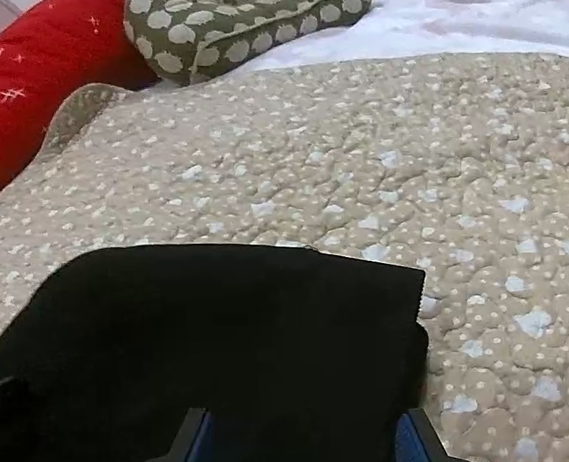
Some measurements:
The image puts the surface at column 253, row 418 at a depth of 16.6 centimetres.
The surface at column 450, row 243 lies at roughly 24.9 centimetres from the camera.
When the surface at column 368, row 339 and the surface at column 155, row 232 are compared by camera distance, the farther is the surface at column 155, row 232.
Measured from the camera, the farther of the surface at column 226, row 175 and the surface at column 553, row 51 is the surface at column 553, row 51.
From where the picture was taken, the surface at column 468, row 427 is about 16.1 centimetres away.
